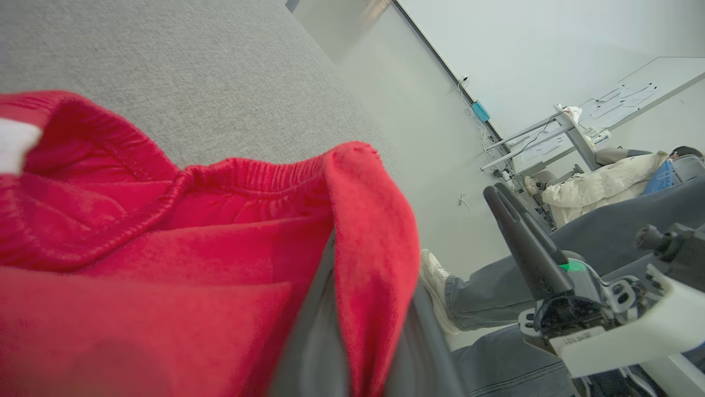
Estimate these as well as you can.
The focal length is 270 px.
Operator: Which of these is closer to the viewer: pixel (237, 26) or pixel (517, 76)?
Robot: Pixel (237, 26).
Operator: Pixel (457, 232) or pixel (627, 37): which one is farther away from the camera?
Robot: Pixel (627, 37).
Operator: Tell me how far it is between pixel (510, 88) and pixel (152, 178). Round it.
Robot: ~12 feet.
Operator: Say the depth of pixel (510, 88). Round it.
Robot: ~10 feet.
